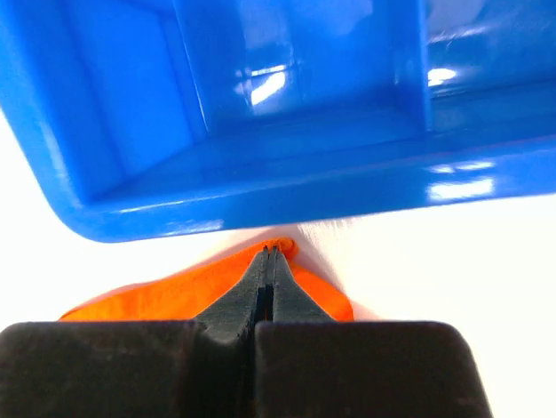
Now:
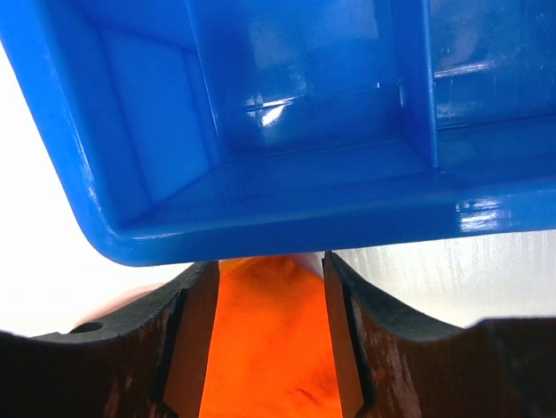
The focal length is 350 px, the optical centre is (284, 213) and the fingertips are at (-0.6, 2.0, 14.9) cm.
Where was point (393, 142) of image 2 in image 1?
[386, 109]
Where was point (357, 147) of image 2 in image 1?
[348, 117]
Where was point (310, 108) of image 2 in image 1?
[300, 77]
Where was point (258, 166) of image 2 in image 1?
[244, 139]
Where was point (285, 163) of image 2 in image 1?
[273, 135]
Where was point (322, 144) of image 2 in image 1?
[313, 116]
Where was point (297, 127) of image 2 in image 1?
[286, 98]
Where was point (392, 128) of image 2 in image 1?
[384, 96]
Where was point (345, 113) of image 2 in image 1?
[336, 82]
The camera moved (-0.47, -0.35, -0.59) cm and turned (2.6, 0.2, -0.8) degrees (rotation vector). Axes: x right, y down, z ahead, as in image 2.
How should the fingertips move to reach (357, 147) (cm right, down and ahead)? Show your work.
Same point in image 1: (348, 117)
Lens distortion: small
Corrected for the turn = (348, 117) rotated by (-2.6, -0.2, 0.8) degrees = (347, 135)
Parallax in y = 135 - 147 = -12 px
Pixels from centre = 135 - 213 = -78 px
Depth = (focal length × move down - pixels from centre × move ahead) / parallax = (350 × (-0.35) - (-78) × (-0.59)) / (-12) = (-122.5 - 46.02) / (-12) = -168.52 / (-12) = 14.0 cm
Right of the camera = (x - centre x) × depth / focal length = (357 - 284) × 14.0 / 350 = 2.9 cm
Down from the camera = (y - centre y) × depth / focal length = (147 - 213) × 14.0 / 350 = -2.6 cm
Offset = (right, down, depth) - fingertips = (2.9, -2.6, 14.0) - (-0.6, 2.0, 14.9) = (3.5, -4.6, -0.9) cm
Between the fingers? no
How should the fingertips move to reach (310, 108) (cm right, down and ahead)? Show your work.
Same point in image 1: (300, 77)
Lens distortion: small
Corrected for the turn = (300, 77) rotated by (-2.6, -0.2, 0.8) degrees = (300, 95)
Parallax in y = 95 - 108 = -13 px
Pixels from centre = 95 - 213 = -118 px
Depth = (focal length × move down - pixels from centre × move ahead) / parallax = (350 × (-0.35) - (-118) × (-0.59)) / (-13) = (-122.5 - 69.62) / (-13) = -192.12 / (-13) = 14.8 cm
Right of the camera = (x - centre x) × depth / focal length = (310 - 284) × 14.8 / 350 = 1.1 cm
Down from the camera = (y - centre y) × depth / focal length = (108 - 213) × 14.8 / 350 = -4.4 cm
Offset = (right, down, depth) - fingertips = (1.1, -4.4, 14.8) - (-0.6, 2.0, 14.9) = (1.7, -6.4, -0.1) cm
Between the fingers? no
